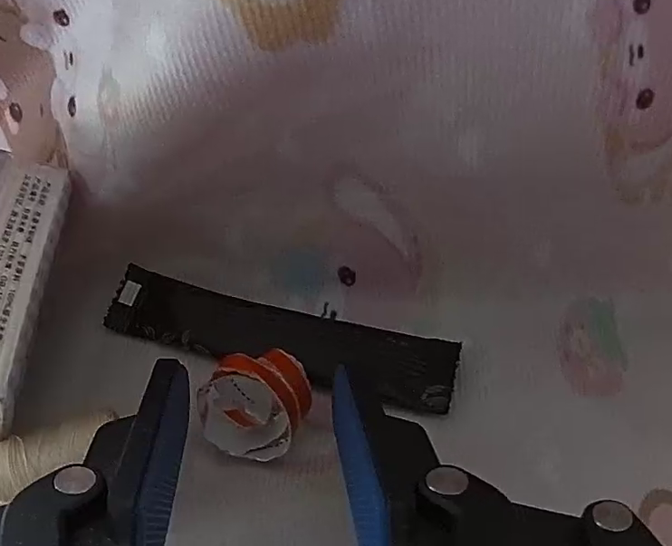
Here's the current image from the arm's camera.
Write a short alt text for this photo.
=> A gripper's open jaws surround a curled piece of orange and white wrapper on a pale patterned cloth.
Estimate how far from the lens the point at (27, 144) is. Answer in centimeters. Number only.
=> 13.9
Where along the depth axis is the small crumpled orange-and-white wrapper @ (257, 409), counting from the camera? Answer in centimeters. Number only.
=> 12.7
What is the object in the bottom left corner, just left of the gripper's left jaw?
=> It looks like a roll or spool of cream-coloured thread.
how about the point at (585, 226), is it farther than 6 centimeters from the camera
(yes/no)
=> Yes
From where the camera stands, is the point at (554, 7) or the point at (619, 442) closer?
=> point at (554, 7)
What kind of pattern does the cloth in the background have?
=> It has pale, cartoon-like shapes with small dark dots that look like eyes.
